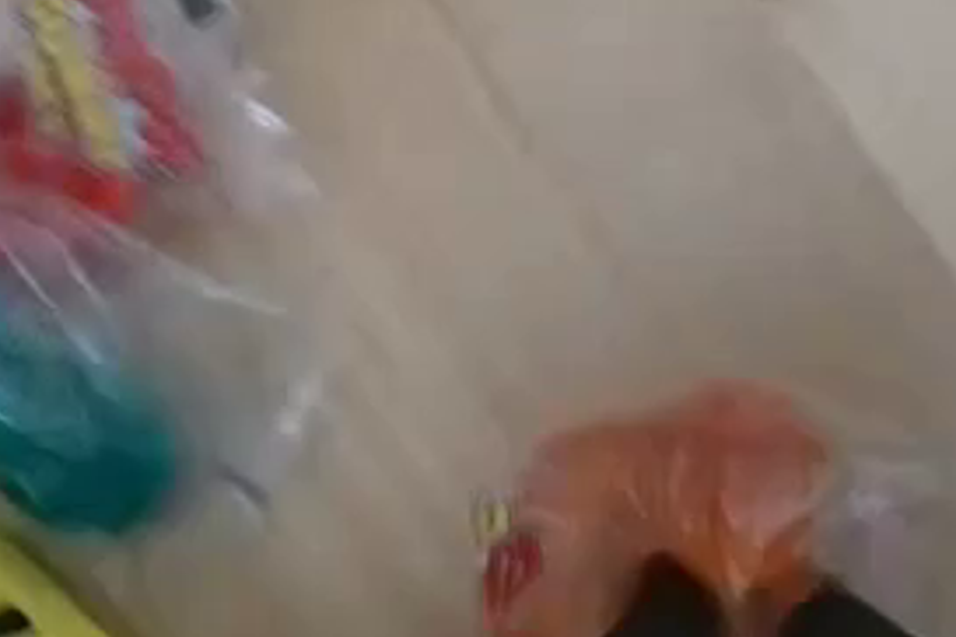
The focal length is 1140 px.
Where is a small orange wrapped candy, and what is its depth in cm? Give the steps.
Position in the image: (677, 495)
Endpoints: (486, 567), (825, 512)
Apparent span = √((825 − 486)² + (567 − 512)²) = 343 px
Physical span ≈ 3.2 cm
Distance = focal length × physical span / apparent span = 1140 × 3.2 / 343 = 10.6 cm
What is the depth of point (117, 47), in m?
0.108
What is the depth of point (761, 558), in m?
0.099
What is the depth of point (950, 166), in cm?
10.2
